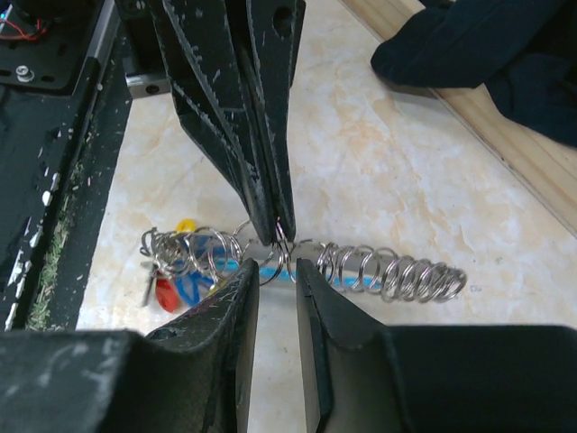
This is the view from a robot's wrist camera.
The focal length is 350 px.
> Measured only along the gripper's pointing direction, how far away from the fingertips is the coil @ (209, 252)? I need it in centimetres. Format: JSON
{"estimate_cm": 0.5}
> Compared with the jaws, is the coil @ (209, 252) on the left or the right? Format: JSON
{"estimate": "left"}
